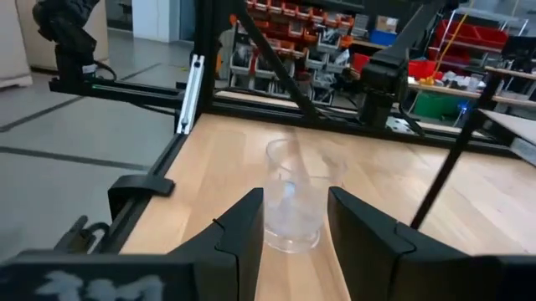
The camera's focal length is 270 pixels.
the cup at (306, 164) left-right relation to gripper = right
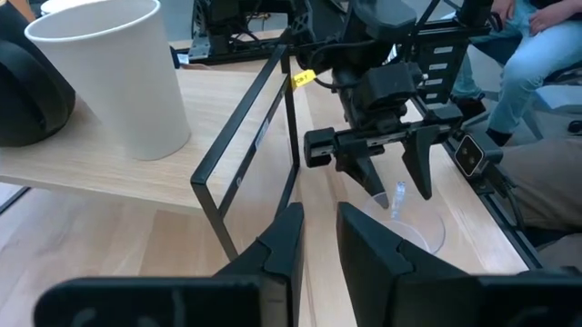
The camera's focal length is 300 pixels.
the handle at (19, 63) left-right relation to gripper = left
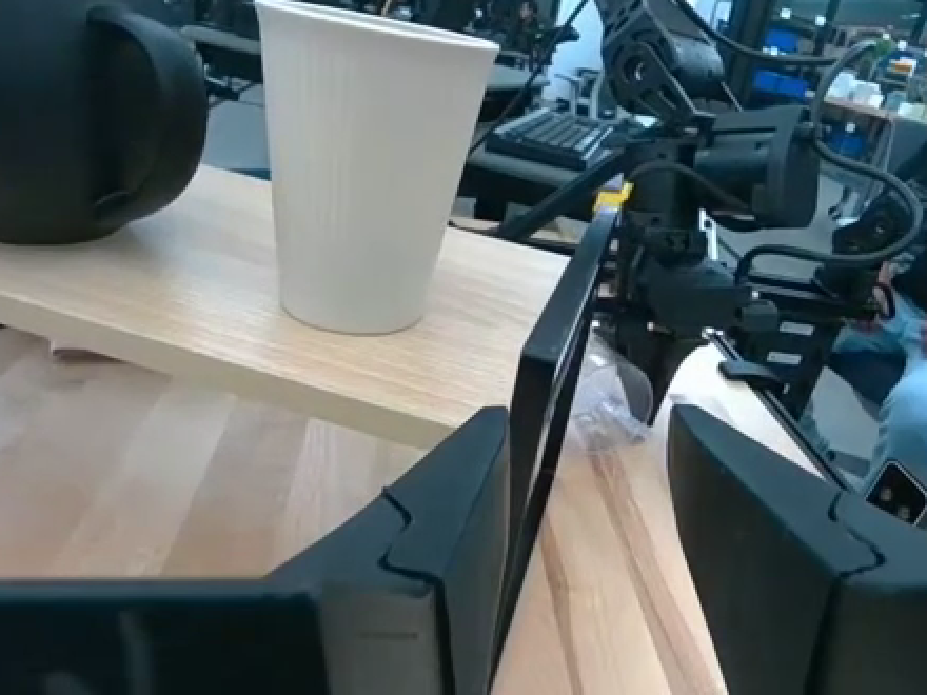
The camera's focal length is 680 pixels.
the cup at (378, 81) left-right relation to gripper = left
